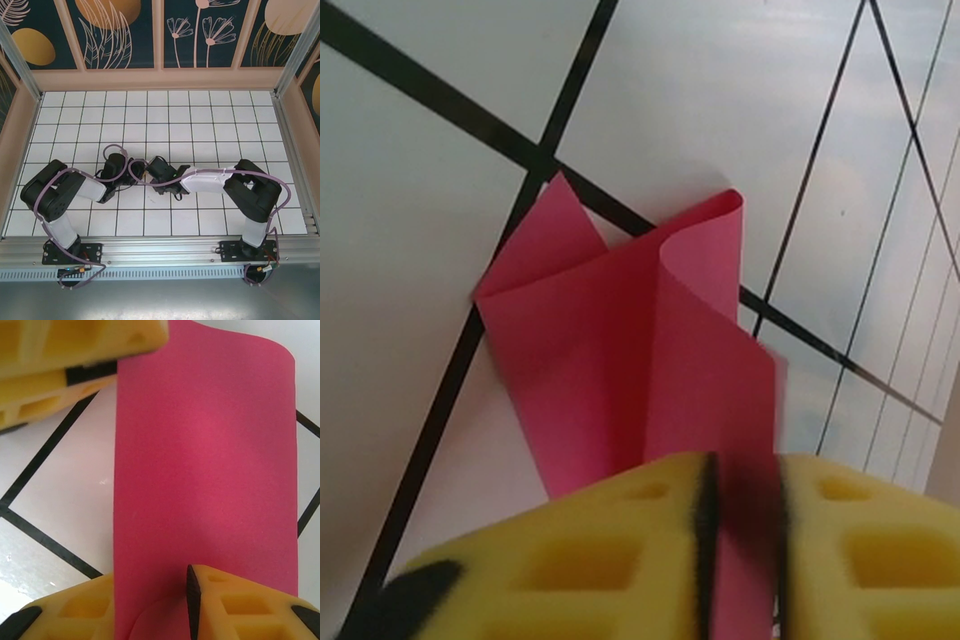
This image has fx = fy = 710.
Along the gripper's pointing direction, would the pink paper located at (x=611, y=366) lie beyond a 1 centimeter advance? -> Yes.
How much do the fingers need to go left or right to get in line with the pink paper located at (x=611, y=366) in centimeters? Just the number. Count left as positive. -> 2.2
